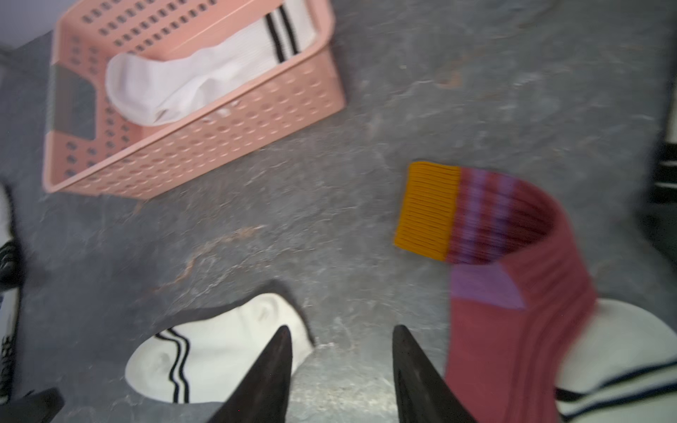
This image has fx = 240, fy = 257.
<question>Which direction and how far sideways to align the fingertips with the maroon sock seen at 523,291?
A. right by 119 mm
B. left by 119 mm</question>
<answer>A</answer>
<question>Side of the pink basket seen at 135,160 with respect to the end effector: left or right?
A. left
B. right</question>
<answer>A</answer>
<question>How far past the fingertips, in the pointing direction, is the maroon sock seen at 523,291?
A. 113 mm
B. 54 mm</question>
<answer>B</answer>
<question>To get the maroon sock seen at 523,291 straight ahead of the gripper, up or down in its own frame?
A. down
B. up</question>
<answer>A</answer>
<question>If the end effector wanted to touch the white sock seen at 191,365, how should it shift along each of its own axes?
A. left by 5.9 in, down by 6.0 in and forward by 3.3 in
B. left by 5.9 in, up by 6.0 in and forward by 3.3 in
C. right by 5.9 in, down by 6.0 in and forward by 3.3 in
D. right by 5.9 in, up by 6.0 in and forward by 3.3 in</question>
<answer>A</answer>
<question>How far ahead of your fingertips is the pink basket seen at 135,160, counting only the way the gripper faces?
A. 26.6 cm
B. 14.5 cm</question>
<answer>B</answer>
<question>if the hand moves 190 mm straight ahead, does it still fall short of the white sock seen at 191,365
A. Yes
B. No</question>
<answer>B</answer>
